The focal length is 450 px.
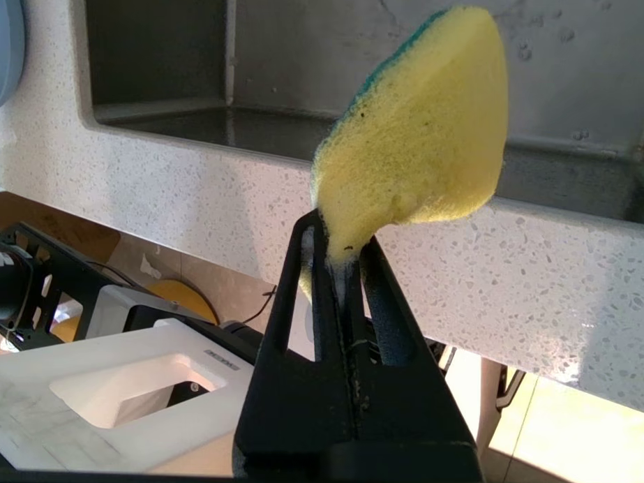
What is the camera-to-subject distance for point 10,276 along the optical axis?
52.6cm

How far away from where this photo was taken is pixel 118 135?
0.415 m

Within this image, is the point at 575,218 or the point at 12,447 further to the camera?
the point at 575,218

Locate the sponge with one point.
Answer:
[421,132]

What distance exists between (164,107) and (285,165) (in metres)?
0.277

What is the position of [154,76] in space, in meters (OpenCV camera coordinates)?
(-0.198, -0.195, 0.514)

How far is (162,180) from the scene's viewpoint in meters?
0.401

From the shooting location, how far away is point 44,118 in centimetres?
46.3

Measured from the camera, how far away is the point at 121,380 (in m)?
0.349

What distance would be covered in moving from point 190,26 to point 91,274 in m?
0.326

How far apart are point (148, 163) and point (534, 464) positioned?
120.3cm

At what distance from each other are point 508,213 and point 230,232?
8.49 inches

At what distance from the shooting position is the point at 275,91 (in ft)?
1.853

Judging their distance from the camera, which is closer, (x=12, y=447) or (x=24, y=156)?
(x=12, y=447)

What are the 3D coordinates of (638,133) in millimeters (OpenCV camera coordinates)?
(271, -92, 402)

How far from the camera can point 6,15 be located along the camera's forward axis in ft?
1.379

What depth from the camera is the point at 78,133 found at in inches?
17.43

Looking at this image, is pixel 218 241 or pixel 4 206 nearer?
pixel 218 241
